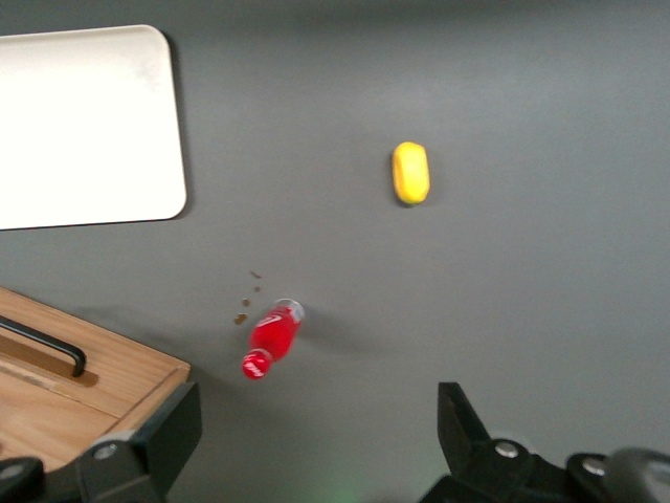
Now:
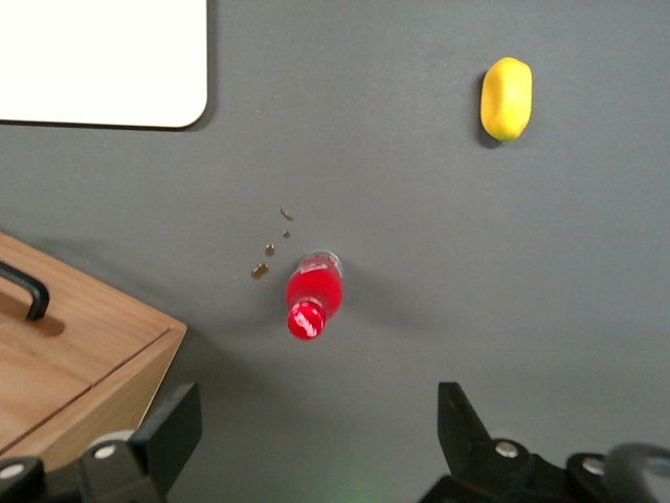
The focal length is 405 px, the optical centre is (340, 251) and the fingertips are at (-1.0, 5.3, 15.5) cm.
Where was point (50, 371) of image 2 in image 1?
[91, 412]
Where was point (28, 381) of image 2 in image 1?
[77, 421]
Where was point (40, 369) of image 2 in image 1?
[84, 411]
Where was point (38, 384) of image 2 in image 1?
[83, 422]
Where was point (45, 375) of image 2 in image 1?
[87, 415]
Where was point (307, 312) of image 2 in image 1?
[255, 360]
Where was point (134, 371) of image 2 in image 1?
[149, 405]
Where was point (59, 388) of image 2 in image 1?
[97, 424]
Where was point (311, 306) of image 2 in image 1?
[258, 355]
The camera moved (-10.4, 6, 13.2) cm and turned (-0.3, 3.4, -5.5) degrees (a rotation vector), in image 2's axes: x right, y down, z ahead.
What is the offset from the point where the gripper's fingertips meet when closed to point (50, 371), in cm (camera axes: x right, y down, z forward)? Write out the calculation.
In image 1: (91, 412)
Lens distortion: small, but the point shifts too little to triangulate reliably
Depth ≈ 30.5 cm
Right of the camera ≈ -22.1 cm
Down from the camera ≈ 9.1 cm
Offset = (right, down, depth) - fingertips = (-22.1, 9.1, 30.5) - (-1.0, 5.3, 15.5) = (-21.1, 3.8, 15.0) cm
Would closing now pinch that exact spot? no
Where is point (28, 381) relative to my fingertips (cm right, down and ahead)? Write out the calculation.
In image 1: (77, 421)
Lens distortion: small
With the camera's turn undone = (77, 421) rotated by (0.3, -3.4, 5.5) degrees = (26, 398)
Disparity in y = 398 - 381 = 17 px
Pixels from centre = 398 - 251 = 147 px
Depth = (focal length × move down - pixels from centre × move ahead) / disparity = (405 × 6 - 147 × 13.2) / 17 = (2430 - 1940.4) / 17 = 489.6 / 17 = 28.8 cm
Right of the camera ≈ -22.4 cm
Down from the camera ≈ 9.4 cm
Offset = (right, down, depth) - fingertips = (-22.4, 9.4, 28.8) - (-1.0, 5.3, 15.5) = (-21.4, 4.1, 13.3) cm
Would closing now pinch that exact spot? no
